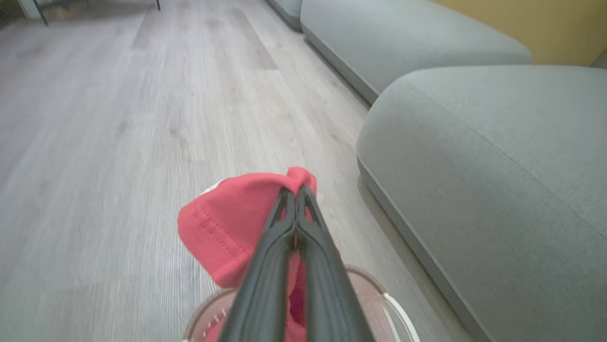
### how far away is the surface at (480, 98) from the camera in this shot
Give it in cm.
About 42.0 centimetres.

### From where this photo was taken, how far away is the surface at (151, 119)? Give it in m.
The surface at (151, 119) sits about 0.818 metres away.

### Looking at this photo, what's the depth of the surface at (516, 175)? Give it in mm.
The depth is 320 millimetres.

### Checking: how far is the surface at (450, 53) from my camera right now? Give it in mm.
Roughly 689 millimetres from the viewpoint.

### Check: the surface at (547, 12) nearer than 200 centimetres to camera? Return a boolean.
true

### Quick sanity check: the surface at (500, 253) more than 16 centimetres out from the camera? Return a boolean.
true

